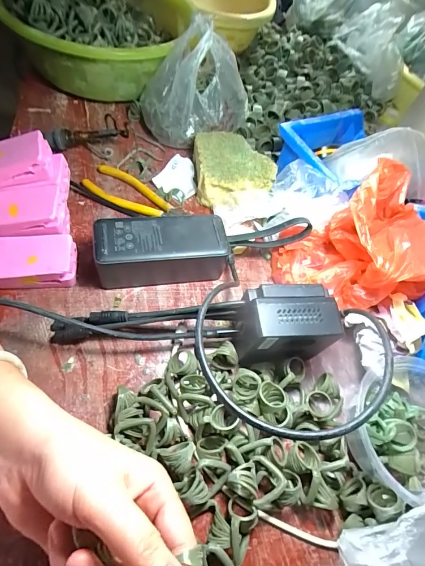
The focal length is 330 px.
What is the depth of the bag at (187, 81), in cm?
43.3
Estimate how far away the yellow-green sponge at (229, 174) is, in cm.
43.3
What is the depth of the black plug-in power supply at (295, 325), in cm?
31.1
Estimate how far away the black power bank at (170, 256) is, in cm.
33.9
